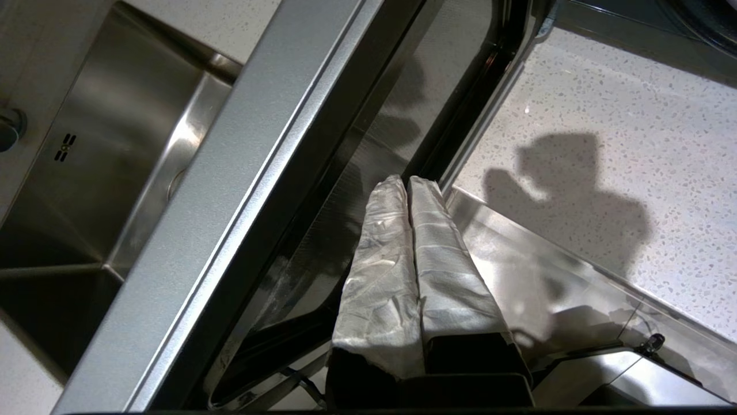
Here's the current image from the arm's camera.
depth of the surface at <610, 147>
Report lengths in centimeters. Around 34.6 cm.
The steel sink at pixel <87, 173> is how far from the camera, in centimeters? Approximately 63.9 cm.
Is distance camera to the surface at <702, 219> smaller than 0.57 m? yes
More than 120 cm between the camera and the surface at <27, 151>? no
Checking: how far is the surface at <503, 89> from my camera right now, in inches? About 14.6 in from the camera.
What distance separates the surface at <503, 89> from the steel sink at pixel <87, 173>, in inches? My estimate is 26.4 in.
